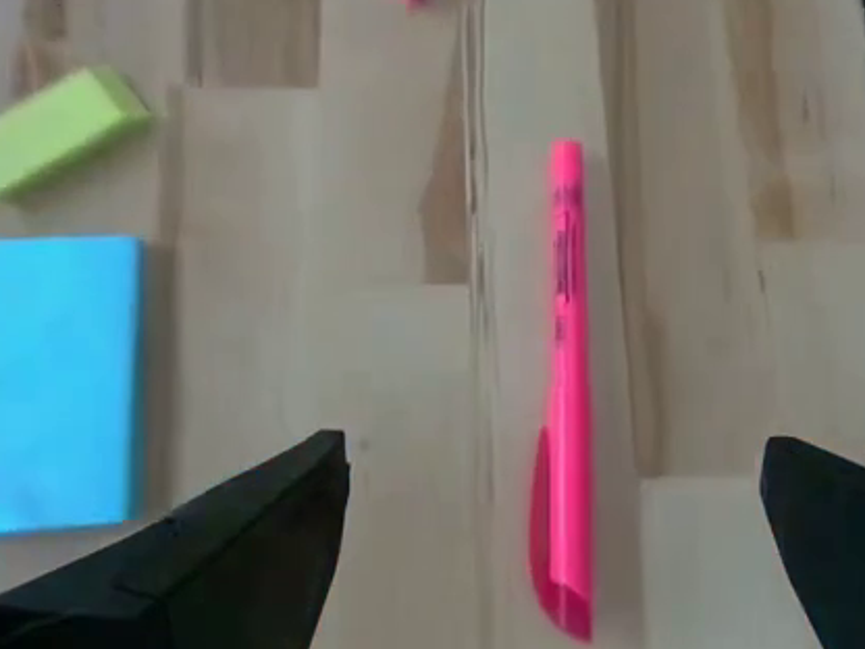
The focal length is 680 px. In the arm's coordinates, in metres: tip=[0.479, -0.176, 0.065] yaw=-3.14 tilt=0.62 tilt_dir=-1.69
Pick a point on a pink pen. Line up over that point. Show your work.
Pink pen: at (562, 477)
Spot straight below the gripper: (524, 497)
Offset right in the picture ≈ 0.009 m
Offset up in the picture ≈ 0.004 m
Picture right, in the arm's axes = (cos(yaw), sin(yaw)) = (cos(-3.14), sin(-3.14)) = (-1.000, -0.002)
Picture up, in the arm's axes = (-sin(yaw), cos(yaw)) = (0.002, -1.000)
Move = offset right × picture right + offset up × picture up = 0.009 × (-1.000, -0.002) + 0.004 × (0.002, -1.000) = (-0.009, -0.004) m
Target = tip + move = (0.479, -0.176) + (-0.009, -0.004) = (0.470, -0.180) m
Distance to move = √((-0.009)² + (-0.004)²) = 0.010 m
Lined up before moving (within 0.02 m)? 0.010 < 0.02, so yes
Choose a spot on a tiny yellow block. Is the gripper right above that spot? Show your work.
Tiny yellow block: at (86, 109)
Spot straight below the gripper: (524, 497)
Offset right in the picture ≈ -0.126 m
Offset up in the picture ≈ 0.106 m
Picture right, in the arm's axes = (cos(yaw), sin(yaw)) = (cos(-3.14), sin(-3.14)) = (-1.000, -0.002)
Picture up, in the arm's axes = (-sin(yaw), cos(yaw)) = (0.002, -1.000)
Move = offset right × picture right + offset up × picture up = -0.126 × (-1.000, -0.002) + 0.106 × (0.002, -1.000) = (0.126, -0.106) m
Target = tip + move = (0.479, -0.176) + (0.126, -0.106) = (0.605, -0.282) m
Distance to move = √(0.126² + (-0.106)²) = 0.165 m
Lined up (within 0.02 m)? 0.165 ≥ 0.02, so no
